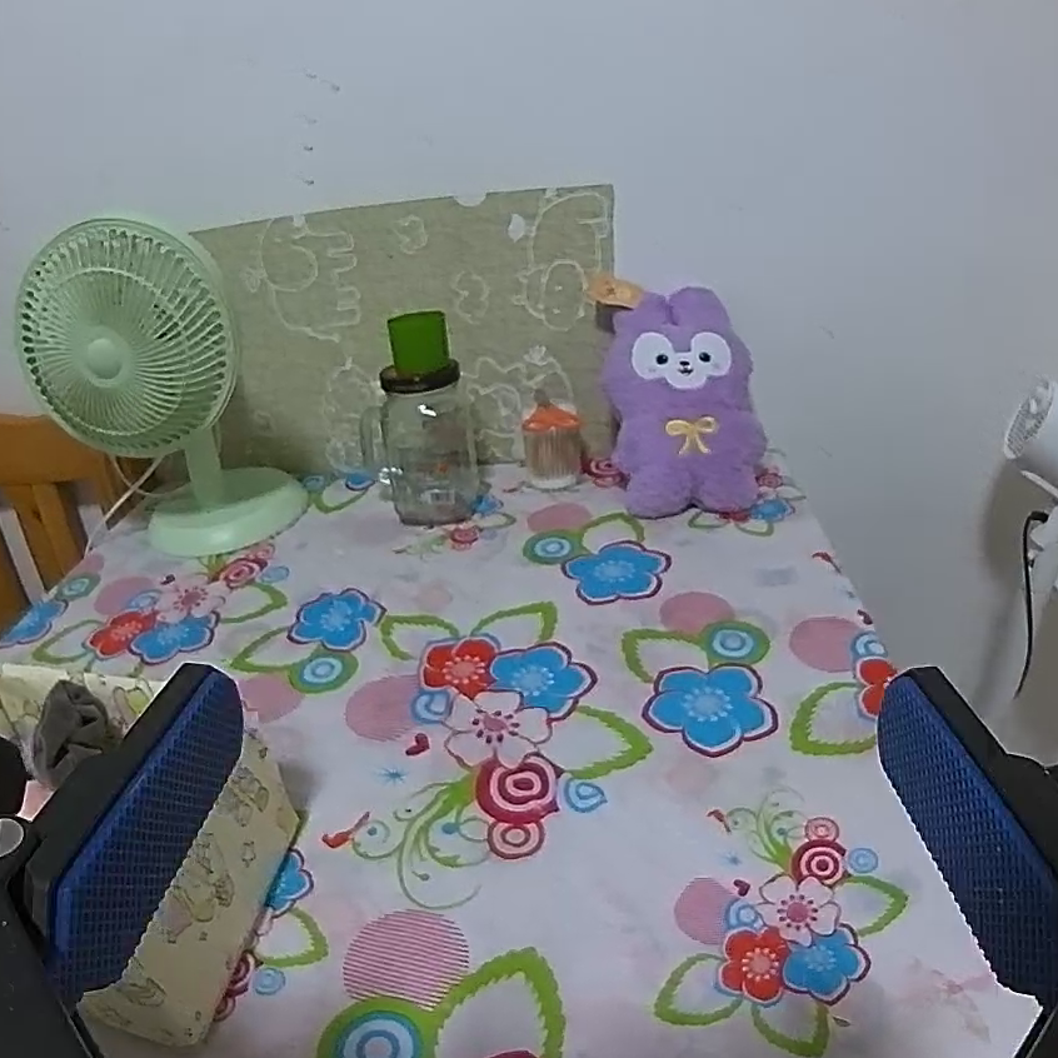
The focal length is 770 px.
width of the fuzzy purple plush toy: 12.2 centimeters
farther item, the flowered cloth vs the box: The flowered cloth
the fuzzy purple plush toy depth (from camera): 68.8 centimeters
